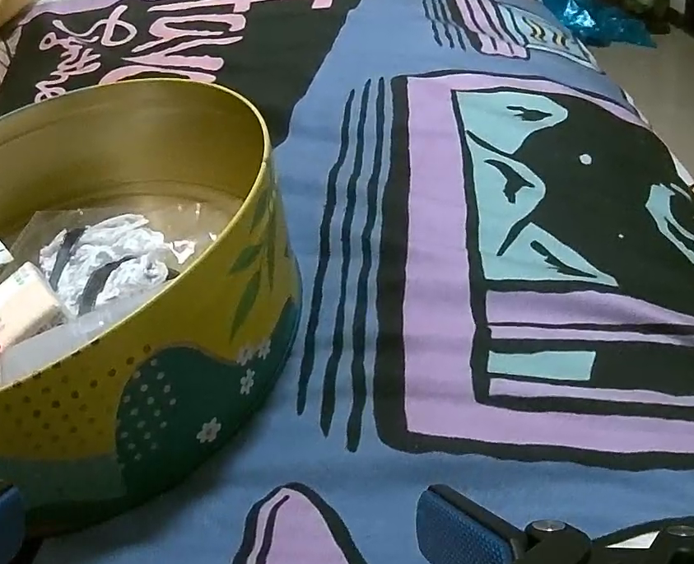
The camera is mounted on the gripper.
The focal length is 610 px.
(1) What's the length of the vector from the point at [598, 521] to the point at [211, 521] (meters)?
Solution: about 0.148 meters
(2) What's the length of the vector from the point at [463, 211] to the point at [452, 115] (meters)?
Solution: about 0.113 meters
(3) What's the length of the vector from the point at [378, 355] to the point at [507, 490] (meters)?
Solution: about 0.085 meters
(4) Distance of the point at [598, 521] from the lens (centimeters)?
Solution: about 20.4 centimeters
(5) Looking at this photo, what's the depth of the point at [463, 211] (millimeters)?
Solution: about 343 millimeters
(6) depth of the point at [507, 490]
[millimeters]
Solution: about 217 millimeters
